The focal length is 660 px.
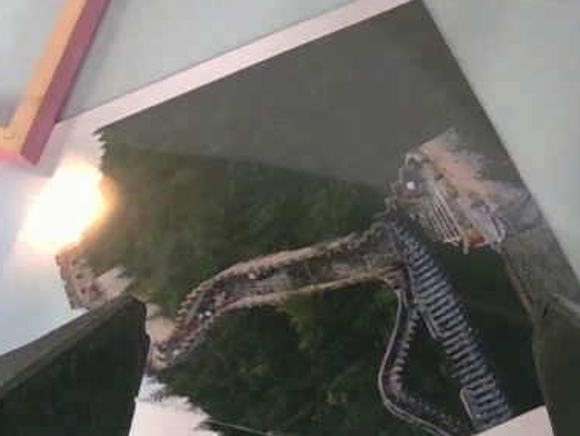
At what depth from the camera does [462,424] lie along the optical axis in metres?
0.34

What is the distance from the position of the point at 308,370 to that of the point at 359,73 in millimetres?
191

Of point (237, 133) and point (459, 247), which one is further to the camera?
point (237, 133)

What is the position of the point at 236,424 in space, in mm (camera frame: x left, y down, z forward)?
(29, 113, 364)

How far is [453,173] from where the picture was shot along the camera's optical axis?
393 millimetres

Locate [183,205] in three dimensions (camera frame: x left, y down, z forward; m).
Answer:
(0.064, -0.007, 0.414)

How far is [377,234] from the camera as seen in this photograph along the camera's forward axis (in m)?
0.39

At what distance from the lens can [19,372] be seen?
99 millimetres

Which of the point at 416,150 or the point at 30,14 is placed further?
the point at 30,14

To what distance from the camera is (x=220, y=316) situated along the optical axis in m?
0.39

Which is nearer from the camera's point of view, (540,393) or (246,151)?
(540,393)

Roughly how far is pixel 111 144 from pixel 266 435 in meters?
0.21

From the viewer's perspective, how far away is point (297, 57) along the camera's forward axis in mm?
438

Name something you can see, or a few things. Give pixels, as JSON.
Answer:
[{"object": "clear sheet", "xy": [299, 105]}]

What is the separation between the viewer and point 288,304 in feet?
1.25

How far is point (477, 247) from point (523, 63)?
0.416 ft

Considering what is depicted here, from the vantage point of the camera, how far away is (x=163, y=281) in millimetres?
399

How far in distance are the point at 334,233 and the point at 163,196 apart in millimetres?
110
